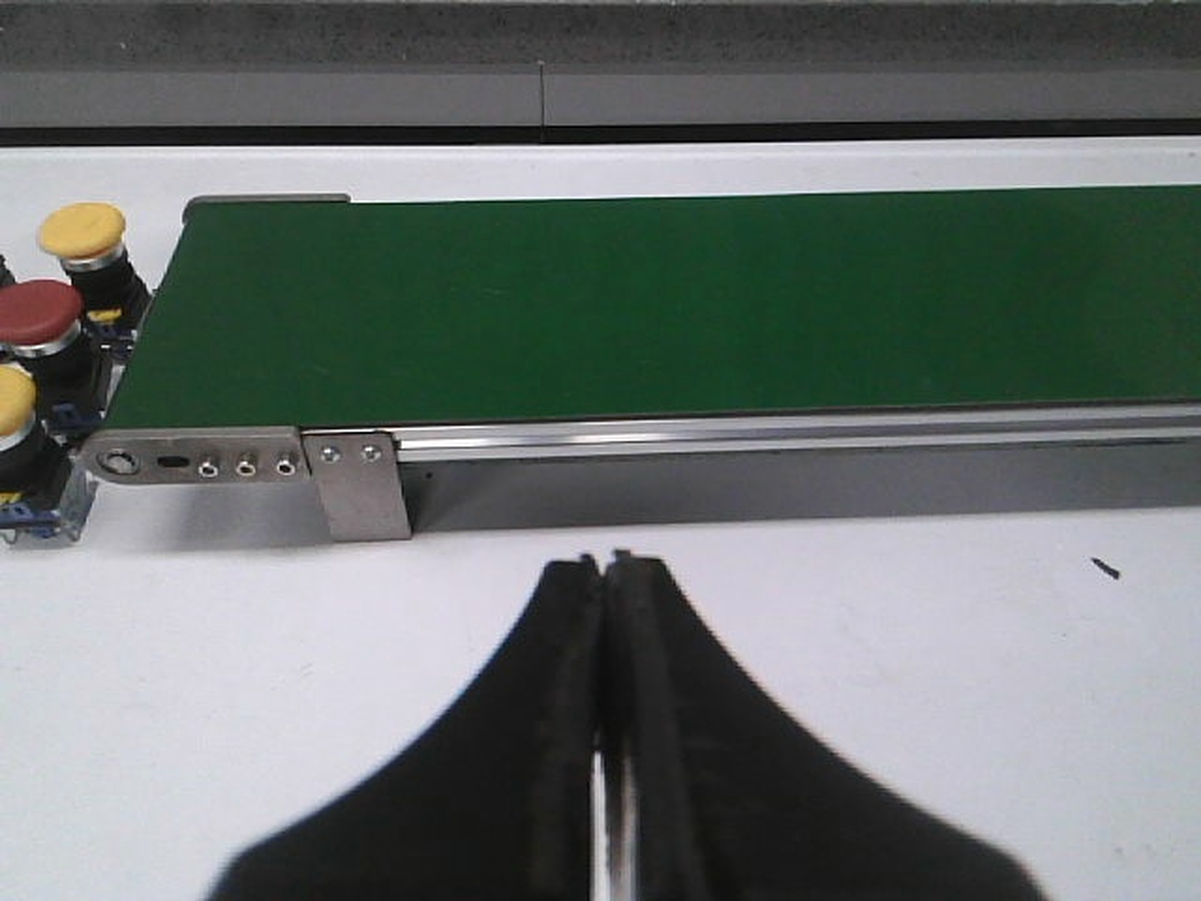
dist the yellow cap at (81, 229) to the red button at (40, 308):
2.2 inches
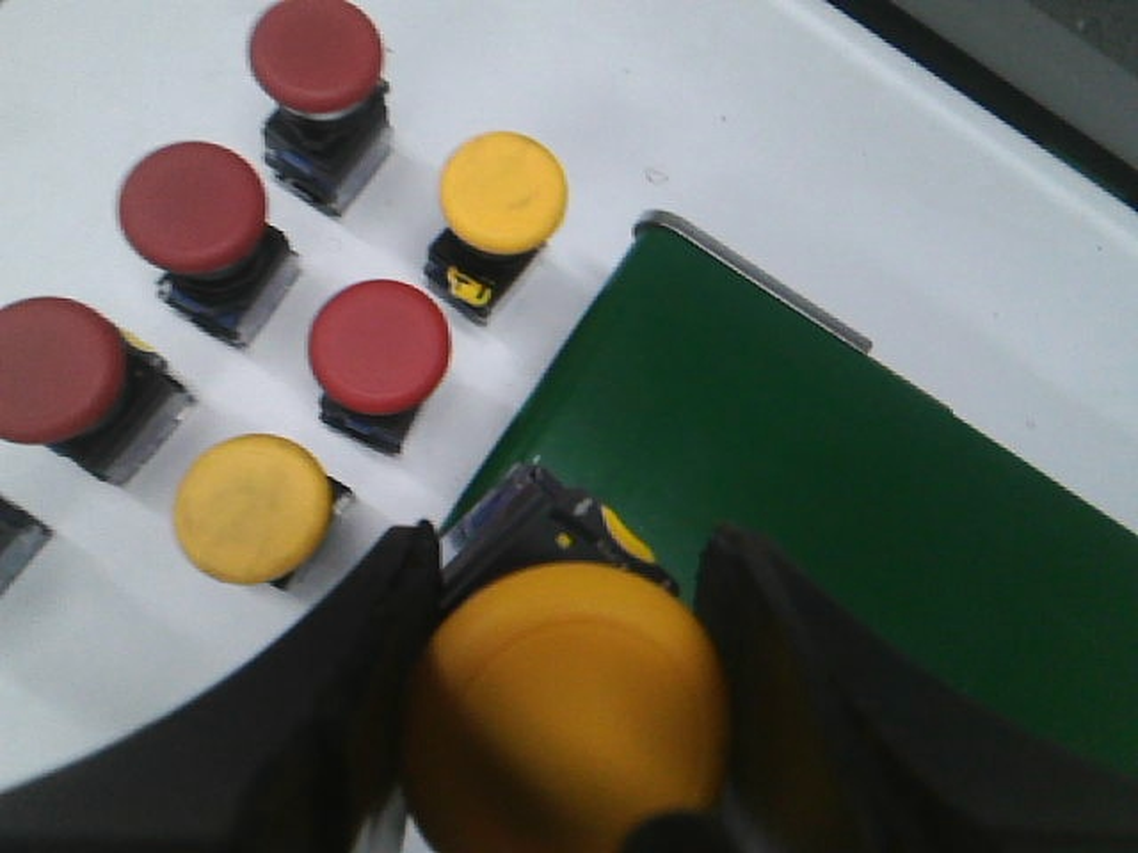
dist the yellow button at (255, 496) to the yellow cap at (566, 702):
5.9 inches
